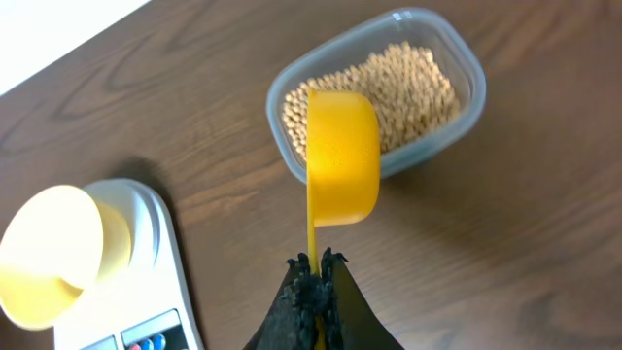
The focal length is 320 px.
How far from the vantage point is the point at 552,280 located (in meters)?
0.237

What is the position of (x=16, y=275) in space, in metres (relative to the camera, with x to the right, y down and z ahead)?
(-0.268, 0.094, 0.287)

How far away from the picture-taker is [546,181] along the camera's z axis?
0.256m

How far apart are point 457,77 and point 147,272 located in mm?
326

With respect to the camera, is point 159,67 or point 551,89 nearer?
point 551,89

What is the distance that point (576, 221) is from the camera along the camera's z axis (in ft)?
0.797

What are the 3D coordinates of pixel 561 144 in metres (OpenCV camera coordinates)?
(0.211, -0.024, 0.260)

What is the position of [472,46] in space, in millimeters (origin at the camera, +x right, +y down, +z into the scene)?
(161, -124, 305)

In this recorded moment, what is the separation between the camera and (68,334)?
316mm

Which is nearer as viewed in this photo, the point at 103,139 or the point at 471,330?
the point at 471,330

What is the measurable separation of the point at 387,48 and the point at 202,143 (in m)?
0.223

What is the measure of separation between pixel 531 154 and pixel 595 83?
0.082 metres

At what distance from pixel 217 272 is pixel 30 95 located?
0.427 metres

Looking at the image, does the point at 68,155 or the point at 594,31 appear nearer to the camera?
the point at 594,31

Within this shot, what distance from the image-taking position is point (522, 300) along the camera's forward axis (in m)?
0.239

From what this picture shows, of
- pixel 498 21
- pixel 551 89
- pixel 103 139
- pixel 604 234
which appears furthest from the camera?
pixel 103 139

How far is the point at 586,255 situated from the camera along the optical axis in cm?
23.5

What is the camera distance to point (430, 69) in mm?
267

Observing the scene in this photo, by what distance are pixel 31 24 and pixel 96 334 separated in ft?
1.350

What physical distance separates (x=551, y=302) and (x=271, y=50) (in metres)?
0.359

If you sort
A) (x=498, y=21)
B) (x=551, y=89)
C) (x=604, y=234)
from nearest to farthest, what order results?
1. (x=604, y=234)
2. (x=551, y=89)
3. (x=498, y=21)

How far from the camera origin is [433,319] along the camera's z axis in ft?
0.827

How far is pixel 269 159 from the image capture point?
1.092 ft
